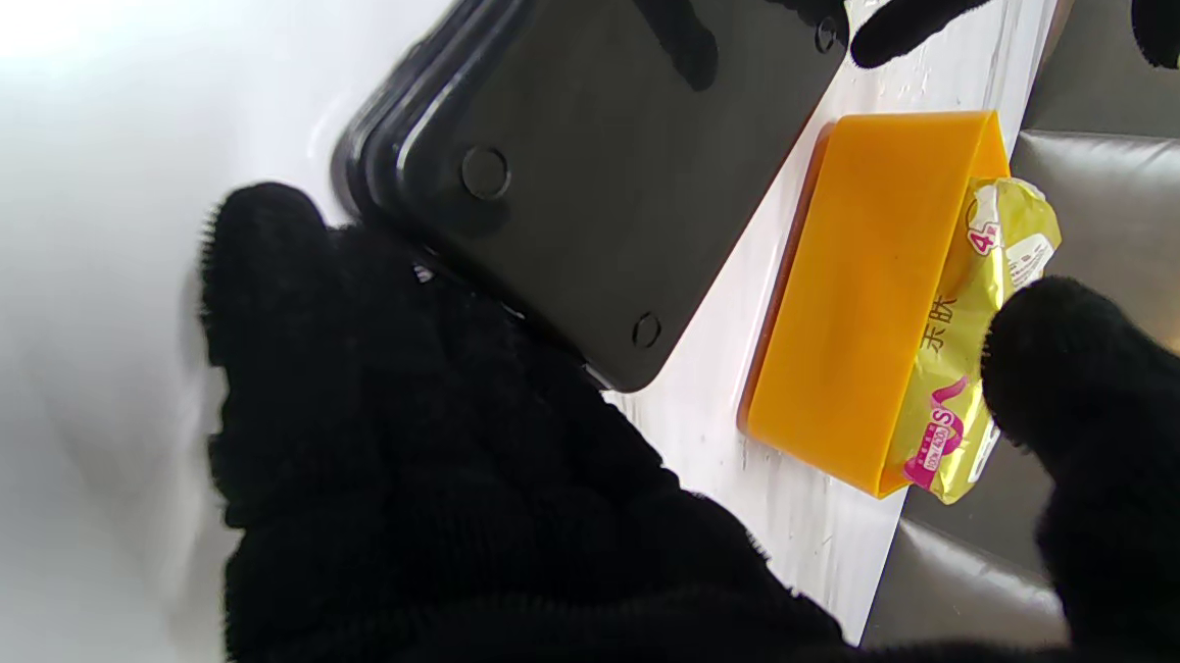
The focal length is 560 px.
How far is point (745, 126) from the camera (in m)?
0.148
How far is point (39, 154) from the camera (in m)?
0.087
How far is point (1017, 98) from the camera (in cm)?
50.0
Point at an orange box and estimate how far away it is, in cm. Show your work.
Pixel: (893, 164)
Endpoints: (814, 464), (927, 114)
Apparent span = √((927 - 814)² + (464 - 114)²) = 368 px
Actual span ≈ 15.5 cm
Distance = focal length · actual span / apparent span = 560 · 15.5 / 368 = 23.6 cm
